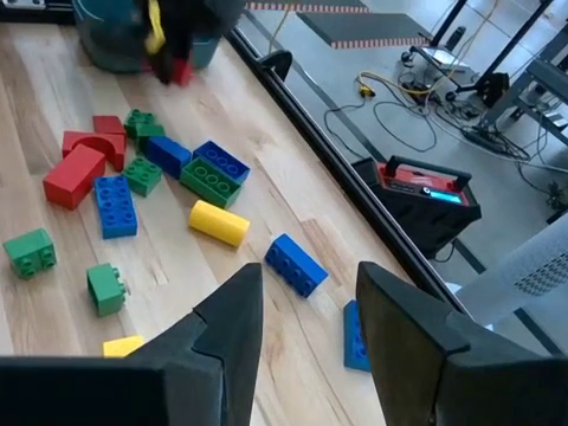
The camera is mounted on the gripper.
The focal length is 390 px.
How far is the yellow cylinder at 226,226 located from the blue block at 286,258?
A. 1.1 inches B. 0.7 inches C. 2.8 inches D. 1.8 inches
C

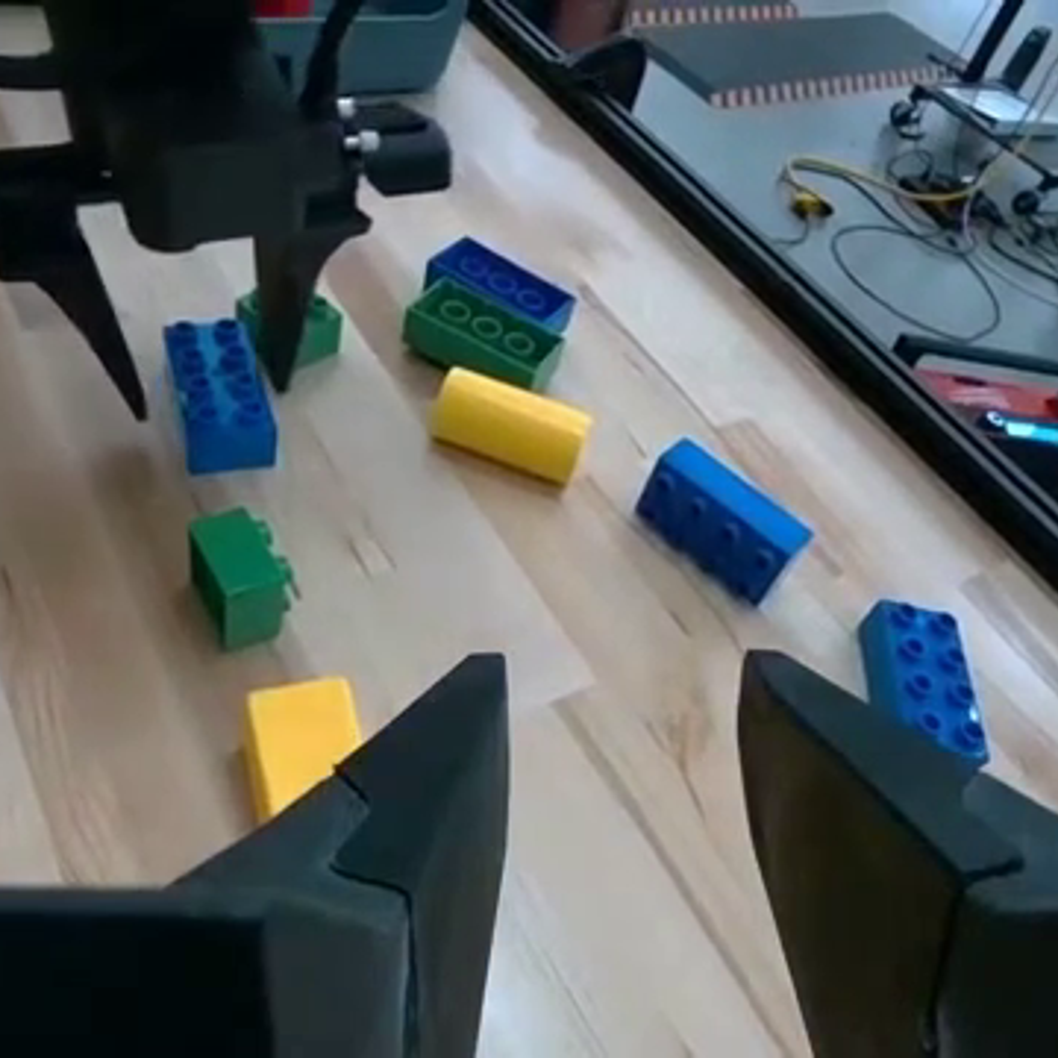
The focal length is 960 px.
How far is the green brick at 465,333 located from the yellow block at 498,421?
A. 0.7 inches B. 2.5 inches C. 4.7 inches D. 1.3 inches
B

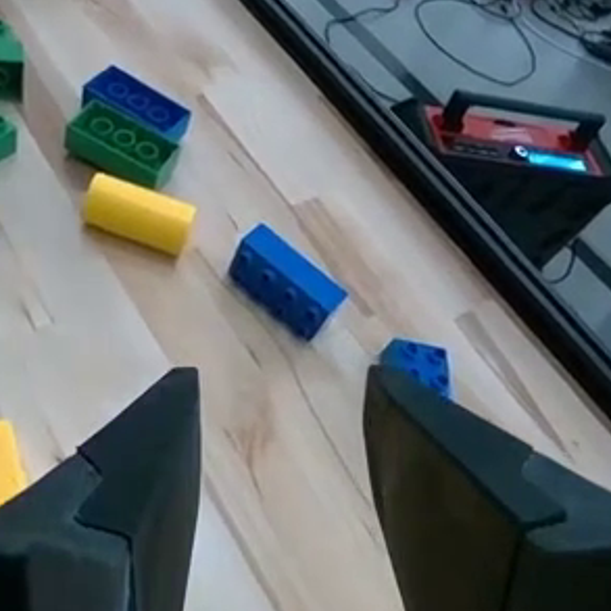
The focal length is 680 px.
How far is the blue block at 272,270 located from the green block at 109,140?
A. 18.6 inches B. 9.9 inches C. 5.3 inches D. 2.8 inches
C

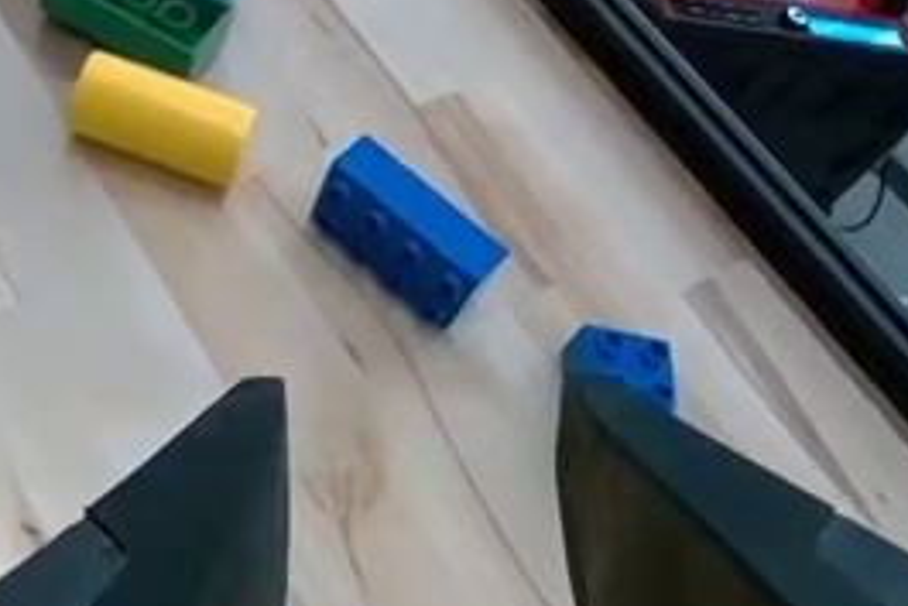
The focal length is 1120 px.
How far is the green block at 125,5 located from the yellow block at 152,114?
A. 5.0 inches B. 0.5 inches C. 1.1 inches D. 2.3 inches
D

